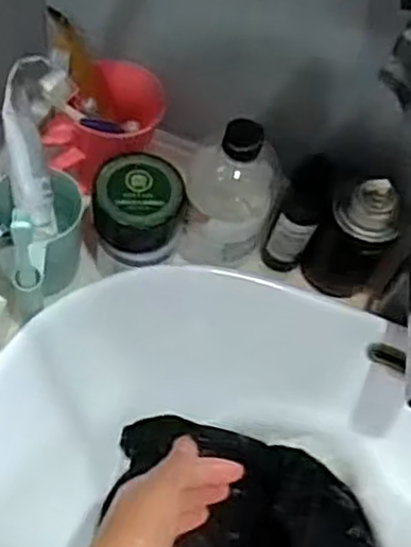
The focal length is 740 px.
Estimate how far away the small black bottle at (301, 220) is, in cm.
63.1
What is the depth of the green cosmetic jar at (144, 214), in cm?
62.9
